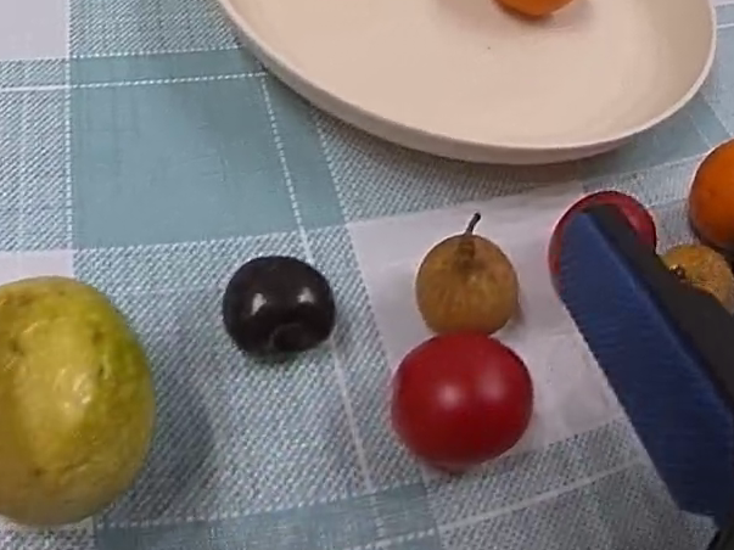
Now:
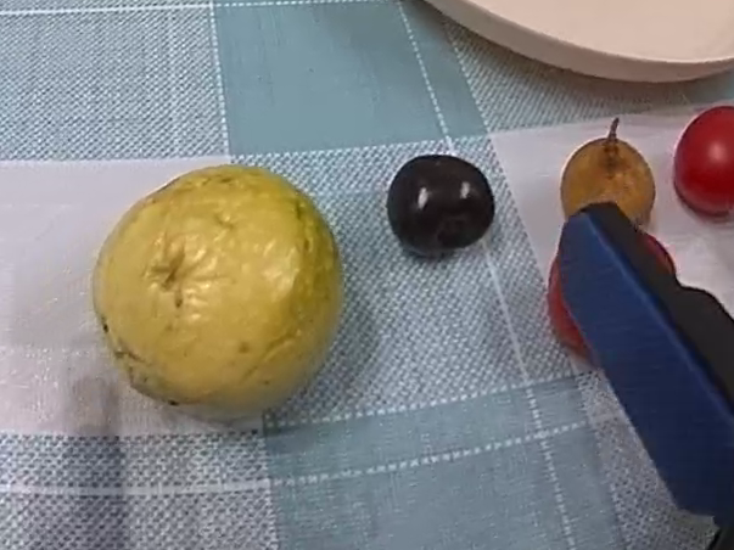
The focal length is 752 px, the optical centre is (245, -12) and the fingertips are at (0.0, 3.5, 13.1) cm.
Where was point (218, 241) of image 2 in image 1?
[10, 367]
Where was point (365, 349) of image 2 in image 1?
[199, 454]
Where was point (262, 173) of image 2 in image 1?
[74, 286]
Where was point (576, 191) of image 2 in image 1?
[429, 294]
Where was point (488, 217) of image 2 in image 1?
[328, 321]
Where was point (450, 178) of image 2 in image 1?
[287, 283]
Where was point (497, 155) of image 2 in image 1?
[353, 247]
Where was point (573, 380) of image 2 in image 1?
[422, 487]
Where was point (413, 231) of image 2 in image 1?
[247, 338]
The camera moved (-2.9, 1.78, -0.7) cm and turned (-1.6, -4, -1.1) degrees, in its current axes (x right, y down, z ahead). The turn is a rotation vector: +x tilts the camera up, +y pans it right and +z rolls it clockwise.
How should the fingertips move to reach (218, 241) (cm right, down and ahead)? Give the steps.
In image 1: (10, 367)
Lens distortion: too large to triangulate
Depth by eye ≈ 12.4 cm
Right of the camera = (x − centre x) × depth / focal length = (218 − 245) × 12.4 / 752 = -0.4 cm
Down from the camera = (y − centre y) × depth / focal length = (241 − (-12)) × 12.4 / 752 = 4.2 cm
Offset = (right, down, depth) − fingertips = (-0.4, 4.2, 12.4) − (0.0, 3.5, 13.1) = (-0.4, 0.7, -0.7) cm
Between the fingers? yes
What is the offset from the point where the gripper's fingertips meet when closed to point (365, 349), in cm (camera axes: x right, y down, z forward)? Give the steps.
In image 1: (199, 454)
Lens distortion: too large to triangulate
Depth by eye ≈ 15.4 cm
Right of the camera ≈ 2.7 cm
Down from the camera ≈ 8.2 cm
Offset = (right, down, depth) − fingertips = (2.7, 8.2, 15.4) − (0.0, 3.5, 13.1) = (2.7, 4.7, 2.3) cm
Between the fingers? no
